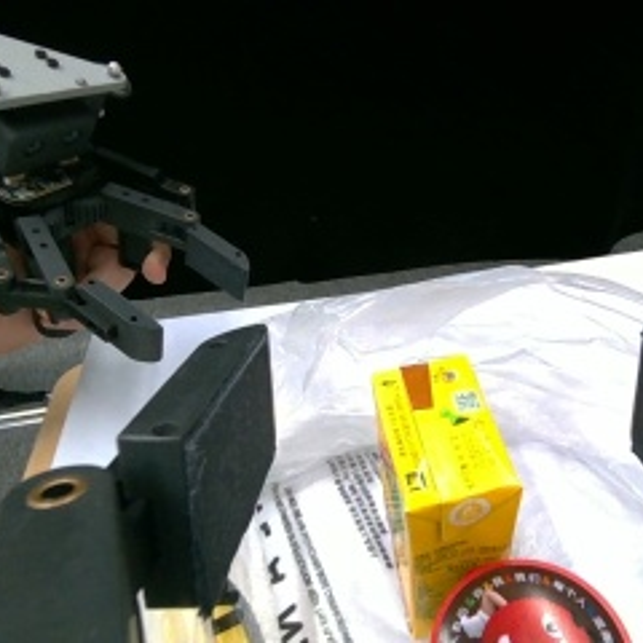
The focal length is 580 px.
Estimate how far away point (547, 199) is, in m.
1.302
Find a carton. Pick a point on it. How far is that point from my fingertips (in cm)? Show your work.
Where the fingertips would meet: pixel (449, 355), depth ≈ 11.2 cm
Carton: pixel (446, 470), depth ≈ 19.6 cm
Ahead = object depth - fingertip depth = 19.6 - 11.2 = 8.4 cm
Right of the fingertips ≈ 0.5 cm
Down from the fingertips ≈ 4.3 cm
Distance = √(ahead² + right² + down²) = √(8.4² + 0.5² + 4.3²) = 9.4 cm
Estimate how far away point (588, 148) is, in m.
1.227
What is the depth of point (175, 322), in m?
0.420
